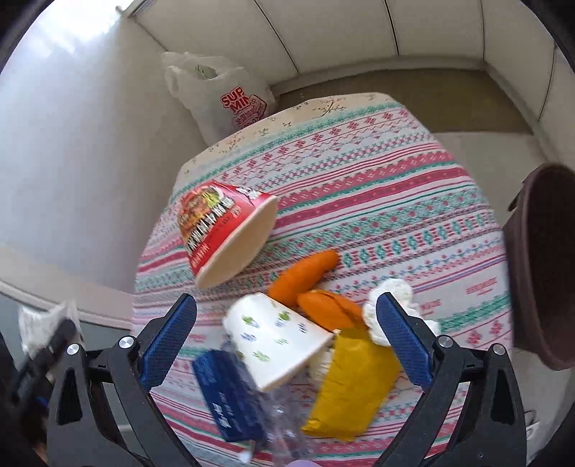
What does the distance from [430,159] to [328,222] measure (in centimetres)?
15.9

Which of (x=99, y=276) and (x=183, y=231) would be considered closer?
(x=183, y=231)

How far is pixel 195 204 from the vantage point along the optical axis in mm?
250

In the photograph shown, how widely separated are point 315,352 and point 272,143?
0.319 m

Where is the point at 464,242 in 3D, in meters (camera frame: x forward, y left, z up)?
(0.178, -0.185, -0.008)

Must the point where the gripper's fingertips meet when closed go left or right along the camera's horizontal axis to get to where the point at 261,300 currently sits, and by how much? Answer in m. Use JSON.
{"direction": "left", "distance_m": 0.026}

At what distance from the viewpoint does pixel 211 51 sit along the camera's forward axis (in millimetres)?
585

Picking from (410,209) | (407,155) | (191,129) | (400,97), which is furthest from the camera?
(191,129)

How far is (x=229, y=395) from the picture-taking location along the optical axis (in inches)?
6.91

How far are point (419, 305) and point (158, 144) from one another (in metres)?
0.781

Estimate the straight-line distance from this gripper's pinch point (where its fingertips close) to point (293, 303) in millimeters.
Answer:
98

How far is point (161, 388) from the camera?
277 millimetres

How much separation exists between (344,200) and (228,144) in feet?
0.930

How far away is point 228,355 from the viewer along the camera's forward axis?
0.667 ft

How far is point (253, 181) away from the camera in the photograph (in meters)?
0.339

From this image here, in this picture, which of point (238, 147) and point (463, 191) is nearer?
point (463, 191)

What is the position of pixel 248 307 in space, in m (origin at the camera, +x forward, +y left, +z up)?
(0.196, 0.036, -0.068)

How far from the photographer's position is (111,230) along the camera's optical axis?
45.2 cm

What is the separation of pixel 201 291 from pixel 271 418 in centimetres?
20.5

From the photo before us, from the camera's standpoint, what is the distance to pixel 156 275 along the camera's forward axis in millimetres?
373

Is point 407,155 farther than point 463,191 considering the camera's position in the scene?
Yes

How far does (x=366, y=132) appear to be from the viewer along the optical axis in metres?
0.283

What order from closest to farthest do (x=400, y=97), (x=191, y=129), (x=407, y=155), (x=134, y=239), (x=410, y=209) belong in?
(x=410, y=209)
(x=407, y=155)
(x=134, y=239)
(x=400, y=97)
(x=191, y=129)

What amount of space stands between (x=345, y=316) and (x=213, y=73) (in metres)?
0.809

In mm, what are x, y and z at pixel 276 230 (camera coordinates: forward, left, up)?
(287, 14, 6)

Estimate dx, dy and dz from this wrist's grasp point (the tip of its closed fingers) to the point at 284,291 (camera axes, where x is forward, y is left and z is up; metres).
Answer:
(0.095, 0.004, -0.022)

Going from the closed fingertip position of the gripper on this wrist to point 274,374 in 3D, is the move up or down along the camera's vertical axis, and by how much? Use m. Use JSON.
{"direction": "down", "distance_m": 0.075}
